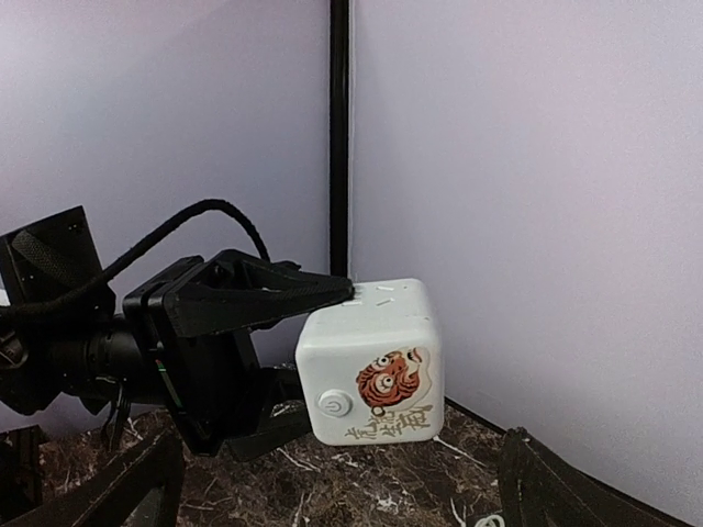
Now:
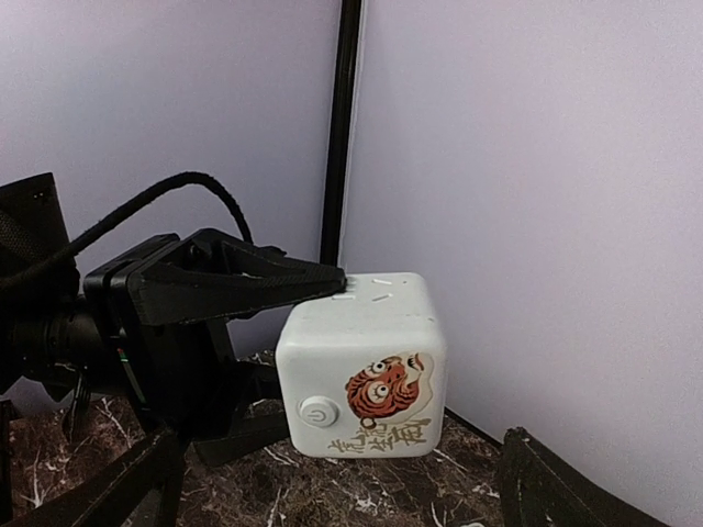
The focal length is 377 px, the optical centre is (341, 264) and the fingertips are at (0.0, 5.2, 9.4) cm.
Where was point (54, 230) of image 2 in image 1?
[88, 257]
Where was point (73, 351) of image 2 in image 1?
[112, 365]
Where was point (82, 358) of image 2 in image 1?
[122, 371]
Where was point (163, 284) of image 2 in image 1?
[194, 301]
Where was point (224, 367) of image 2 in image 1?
[250, 373]
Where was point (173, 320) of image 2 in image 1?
[204, 331]
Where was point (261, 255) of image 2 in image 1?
[278, 271]
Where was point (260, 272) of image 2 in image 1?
[278, 286]
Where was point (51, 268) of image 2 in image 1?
[88, 292]
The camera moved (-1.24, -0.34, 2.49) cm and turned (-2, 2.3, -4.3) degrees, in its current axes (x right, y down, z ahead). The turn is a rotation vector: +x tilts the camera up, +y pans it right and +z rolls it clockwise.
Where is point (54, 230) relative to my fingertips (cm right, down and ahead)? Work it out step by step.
Same point in image 1: (88, 257)
Lens distortion: large, but it has little effect on this depth
With the camera's turn undone = (88, 257) rotated by (2, -2.3, 4.3) degrees = (67, 223)
Parallax in x = 67 - 54 = 13 px
Pixels from centre = 67 - 341 = -274 px
Depth = (focal length * move right - pixels from centre * move ahead) / parallax = (377 * (-1.24) - (-274) * 2.49) / 13 = (-467.48 - (-682.26)) / 13 = 214.78 / 13 = 16.5 cm
Right of the camera: about -15.7 cm
Down from the camera: about -1.9 cm
Offset = (right, down, depth) - fingertips = (-15.7, -1.9, 16.5) - (0.0, 5.2, 9.4) = (-15.7, -7.1, 7.1) cm
If I closed now, would that point be between the fingertips? no
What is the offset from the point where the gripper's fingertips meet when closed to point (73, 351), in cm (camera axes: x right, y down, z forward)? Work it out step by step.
Same point in image 1: (112, 365)
Lens distortion: too large to triangulate
Depth: about 15.2 cm
Right of the camera: about -13.4 cm
Down from the camera: about 4.4 cm
Offset = (right, down, depth) - fingertips = (-13.4, 4.4, 15.2) - (0.0, 5.2, 9.4) = (-13.4, -0.8, 5.8) cm
If I closed now, would that point be between the fingertips? no
